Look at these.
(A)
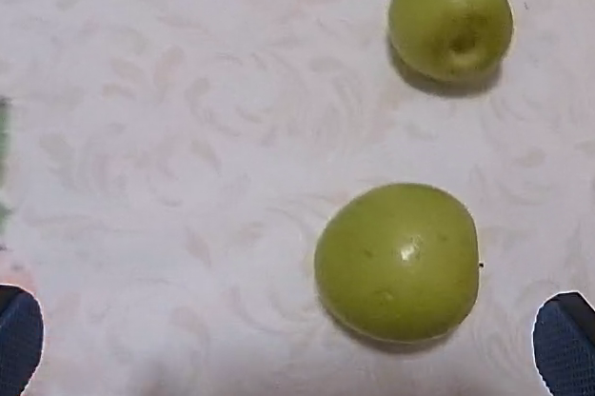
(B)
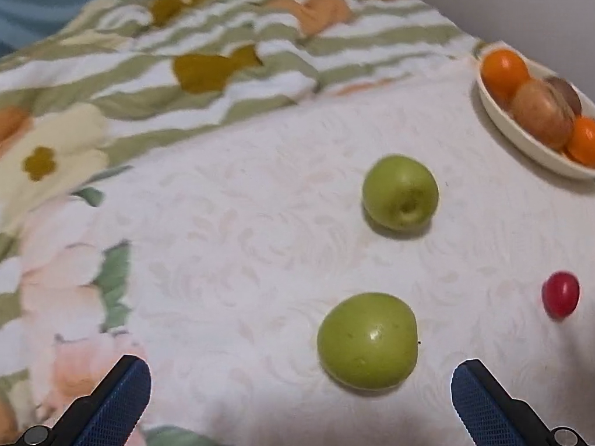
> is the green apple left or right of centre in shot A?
right
